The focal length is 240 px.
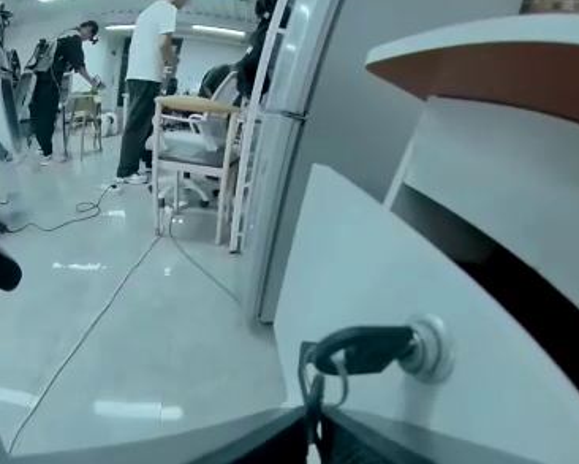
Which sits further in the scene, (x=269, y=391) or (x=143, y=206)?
(x=143, y=206)

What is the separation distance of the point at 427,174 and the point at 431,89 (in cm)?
6.5

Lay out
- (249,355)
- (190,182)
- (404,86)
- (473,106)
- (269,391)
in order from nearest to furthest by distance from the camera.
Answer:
(473,106) → (404,86) → (269,391) → (249,355) → (190,182)

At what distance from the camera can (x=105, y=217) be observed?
1.35 m

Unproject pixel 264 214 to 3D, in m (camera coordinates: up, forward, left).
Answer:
(0.045, 0.625, 0.063)

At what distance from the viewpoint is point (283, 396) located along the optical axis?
596mm

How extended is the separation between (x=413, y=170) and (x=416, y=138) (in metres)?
0.03

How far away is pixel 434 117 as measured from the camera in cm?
16.3

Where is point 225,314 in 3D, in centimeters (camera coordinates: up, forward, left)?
(-30.4, 85.9, 25.0)

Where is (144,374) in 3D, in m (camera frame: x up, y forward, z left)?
(-0.394, 0.572, 0.444)

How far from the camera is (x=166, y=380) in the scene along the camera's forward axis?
1.877 feet

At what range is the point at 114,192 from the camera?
172.0 centimetres

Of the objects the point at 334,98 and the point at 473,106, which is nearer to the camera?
the point at 473,106

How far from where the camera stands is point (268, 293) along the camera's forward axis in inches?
29.72

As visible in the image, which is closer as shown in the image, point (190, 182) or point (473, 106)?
point (473, 106)

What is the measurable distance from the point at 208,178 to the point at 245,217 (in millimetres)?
1161

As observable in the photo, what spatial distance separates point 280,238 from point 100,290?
78.5 centimetres

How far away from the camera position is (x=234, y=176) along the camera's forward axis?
49.47 inches

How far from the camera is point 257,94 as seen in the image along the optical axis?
0.95 meters

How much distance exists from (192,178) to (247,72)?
43.80 inches

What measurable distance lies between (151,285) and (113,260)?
0.29 m

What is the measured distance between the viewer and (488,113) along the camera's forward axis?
0.385ft

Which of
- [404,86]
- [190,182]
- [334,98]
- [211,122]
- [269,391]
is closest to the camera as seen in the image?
[404,86]
